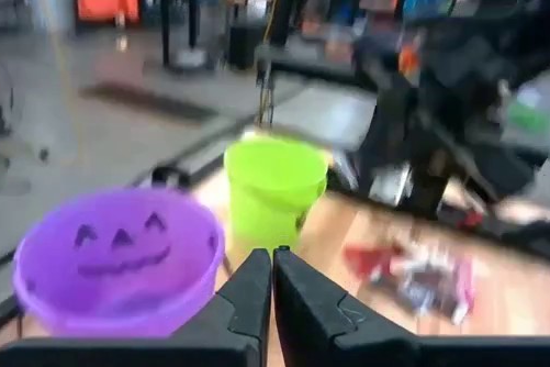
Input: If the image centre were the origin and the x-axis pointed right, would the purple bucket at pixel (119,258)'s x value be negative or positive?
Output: negative
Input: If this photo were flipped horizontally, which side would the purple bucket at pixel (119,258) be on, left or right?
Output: right
